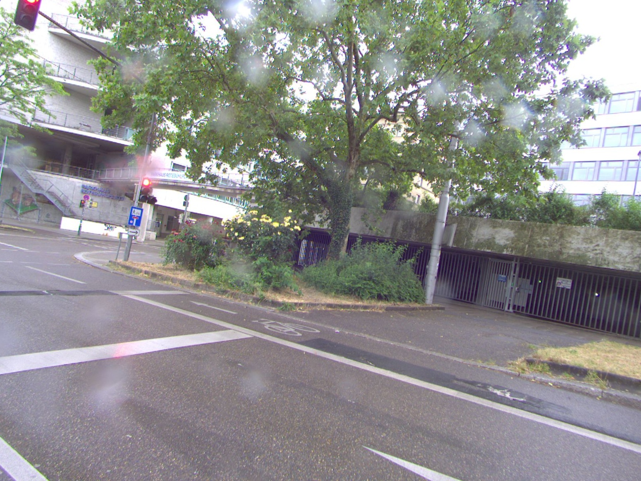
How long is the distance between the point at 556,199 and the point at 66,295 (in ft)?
60.0

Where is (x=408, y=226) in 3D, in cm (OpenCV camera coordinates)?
(479, -73, 2121)

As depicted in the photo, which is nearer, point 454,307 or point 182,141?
point 454,307

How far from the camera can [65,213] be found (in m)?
36.5

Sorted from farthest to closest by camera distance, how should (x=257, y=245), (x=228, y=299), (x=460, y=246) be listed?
(x=460, y=246) > (x=257, y=245) > (x=228, y=299)

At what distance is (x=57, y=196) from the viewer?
126 ft

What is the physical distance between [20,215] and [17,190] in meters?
2.29

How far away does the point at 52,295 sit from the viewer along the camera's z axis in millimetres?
7770

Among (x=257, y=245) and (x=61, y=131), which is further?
(x=61, y=131)

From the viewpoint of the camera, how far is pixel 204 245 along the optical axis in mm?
13624

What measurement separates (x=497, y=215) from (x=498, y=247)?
1.64 meters

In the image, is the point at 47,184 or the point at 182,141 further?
the point at 47,184

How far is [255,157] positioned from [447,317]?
40.8 feet

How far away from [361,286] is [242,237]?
3.89m

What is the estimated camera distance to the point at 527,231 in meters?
17.3

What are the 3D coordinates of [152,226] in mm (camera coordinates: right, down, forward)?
(-17036, -1372, 41057)

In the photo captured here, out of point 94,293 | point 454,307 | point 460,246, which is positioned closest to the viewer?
point 94,293

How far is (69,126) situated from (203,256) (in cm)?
3485

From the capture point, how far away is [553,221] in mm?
16721

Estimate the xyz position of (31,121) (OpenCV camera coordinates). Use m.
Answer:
(-26.18, -10.39, 37.43)

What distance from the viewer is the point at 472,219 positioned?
1905cm

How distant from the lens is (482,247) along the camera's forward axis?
18334mm

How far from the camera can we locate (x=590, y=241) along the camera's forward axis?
15.6 meters
